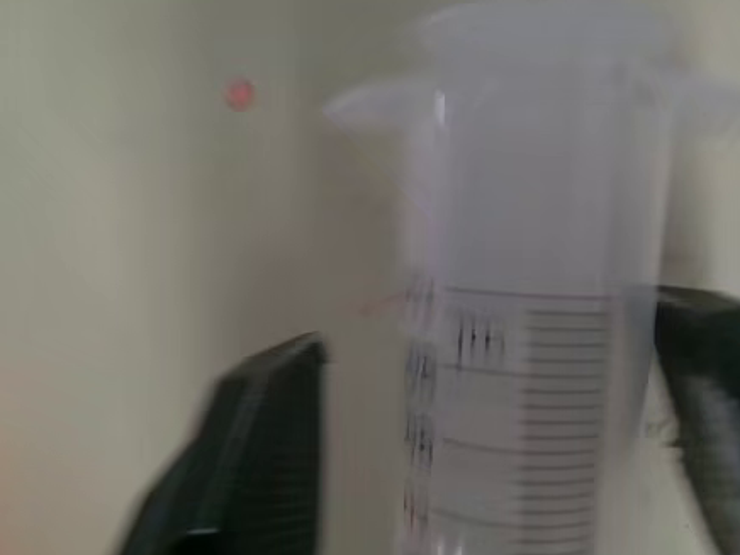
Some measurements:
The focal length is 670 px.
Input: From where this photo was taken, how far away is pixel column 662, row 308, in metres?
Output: 0.085
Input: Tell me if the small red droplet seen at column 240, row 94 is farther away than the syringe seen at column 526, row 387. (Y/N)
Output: Y
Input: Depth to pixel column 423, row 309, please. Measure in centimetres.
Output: 8.4
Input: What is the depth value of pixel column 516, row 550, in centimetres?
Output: 8.1
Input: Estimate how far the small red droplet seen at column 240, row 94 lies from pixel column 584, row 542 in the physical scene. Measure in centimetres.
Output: 9.2
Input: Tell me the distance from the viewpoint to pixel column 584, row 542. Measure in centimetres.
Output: 8.0
